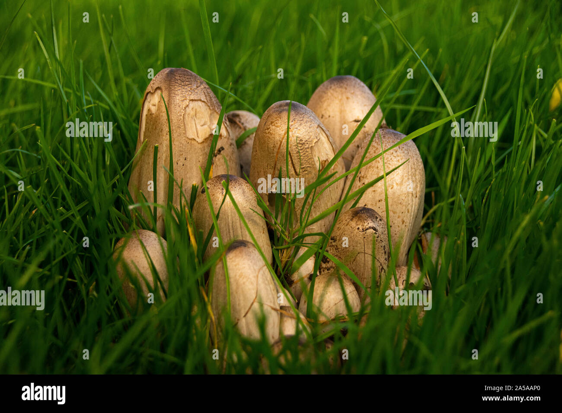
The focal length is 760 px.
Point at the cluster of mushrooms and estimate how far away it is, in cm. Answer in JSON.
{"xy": [255, 165], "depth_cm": 29.6}
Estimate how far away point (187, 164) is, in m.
0.297
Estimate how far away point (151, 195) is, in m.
0.300
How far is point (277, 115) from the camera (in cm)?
28.6
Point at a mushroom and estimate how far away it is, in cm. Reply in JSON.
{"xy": [185, 138], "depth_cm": 29.4}
